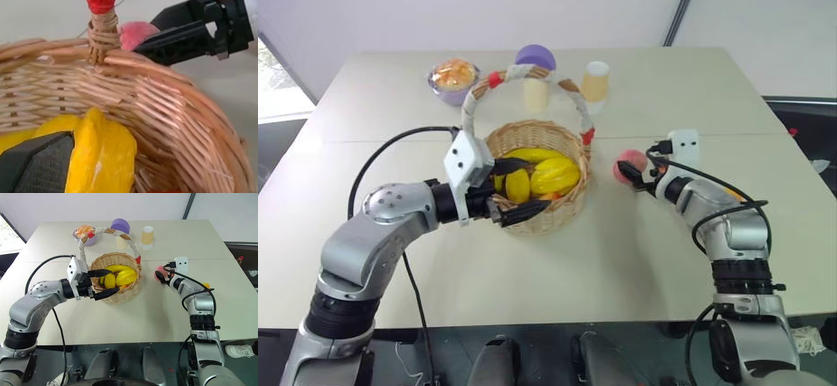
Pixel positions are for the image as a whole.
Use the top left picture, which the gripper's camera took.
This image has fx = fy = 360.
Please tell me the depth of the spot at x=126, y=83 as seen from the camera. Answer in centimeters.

21.9 centimeters

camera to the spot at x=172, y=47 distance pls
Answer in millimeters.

287 millimeters

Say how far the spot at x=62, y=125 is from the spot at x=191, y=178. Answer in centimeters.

8.5 centimeters

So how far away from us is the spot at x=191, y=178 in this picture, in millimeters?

205 millimeters

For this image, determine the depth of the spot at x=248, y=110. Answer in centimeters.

30.9 centimeters

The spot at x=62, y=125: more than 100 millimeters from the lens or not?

yes

